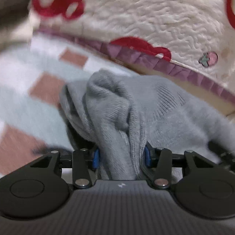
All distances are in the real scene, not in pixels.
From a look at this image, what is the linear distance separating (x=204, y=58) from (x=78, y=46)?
40.8 centimetres

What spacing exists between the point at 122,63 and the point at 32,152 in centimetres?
35.5

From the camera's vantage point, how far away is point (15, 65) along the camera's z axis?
21.1 cm

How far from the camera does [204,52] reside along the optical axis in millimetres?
333

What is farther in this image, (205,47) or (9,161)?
(205,47)

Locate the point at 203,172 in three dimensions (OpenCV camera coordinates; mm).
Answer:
(50, 33, 63)

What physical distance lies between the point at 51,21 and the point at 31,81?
244 millimetres

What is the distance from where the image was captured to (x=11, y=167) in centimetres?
12.8

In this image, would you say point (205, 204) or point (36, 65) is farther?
point (36, 65)

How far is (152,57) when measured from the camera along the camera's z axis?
1.243 ft

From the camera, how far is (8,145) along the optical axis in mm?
141

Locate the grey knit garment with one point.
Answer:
[137,108]

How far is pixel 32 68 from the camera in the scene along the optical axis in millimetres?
232

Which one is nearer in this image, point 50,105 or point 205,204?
point 205,204

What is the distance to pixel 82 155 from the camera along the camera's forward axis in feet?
0.308

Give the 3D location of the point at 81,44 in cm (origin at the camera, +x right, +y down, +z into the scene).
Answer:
(-11.1, -22.0, 35.9)

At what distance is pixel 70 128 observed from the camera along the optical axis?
0.208m

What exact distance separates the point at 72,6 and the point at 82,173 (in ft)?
1.357
